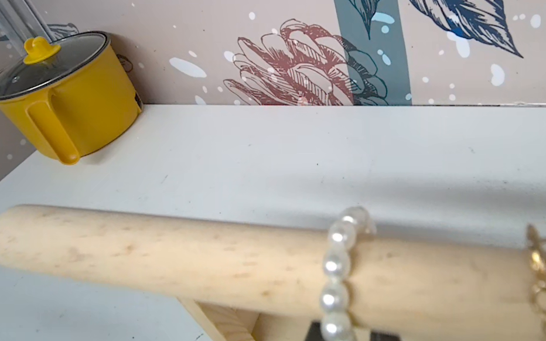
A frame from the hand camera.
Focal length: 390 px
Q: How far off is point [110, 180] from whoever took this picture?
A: About 60.0 cm.
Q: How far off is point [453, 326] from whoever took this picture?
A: About 7.1 cm.
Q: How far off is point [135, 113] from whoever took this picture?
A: About 69.4 cm.
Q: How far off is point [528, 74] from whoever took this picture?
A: About 42.6 cm.
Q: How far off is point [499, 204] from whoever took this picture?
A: About 35.5 cm.
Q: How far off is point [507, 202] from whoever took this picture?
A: About 35.3 cm.
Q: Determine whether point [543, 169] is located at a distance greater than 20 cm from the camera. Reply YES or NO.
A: YES.
